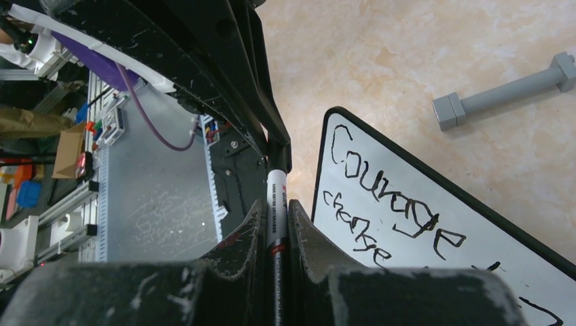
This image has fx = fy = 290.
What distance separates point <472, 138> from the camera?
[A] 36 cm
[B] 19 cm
A
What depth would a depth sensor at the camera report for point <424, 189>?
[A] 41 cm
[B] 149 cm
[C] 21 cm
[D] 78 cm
C
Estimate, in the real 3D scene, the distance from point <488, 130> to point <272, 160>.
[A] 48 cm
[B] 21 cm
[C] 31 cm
C
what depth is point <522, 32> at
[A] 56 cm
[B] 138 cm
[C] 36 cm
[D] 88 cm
C
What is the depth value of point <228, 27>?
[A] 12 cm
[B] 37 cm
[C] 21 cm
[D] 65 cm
A
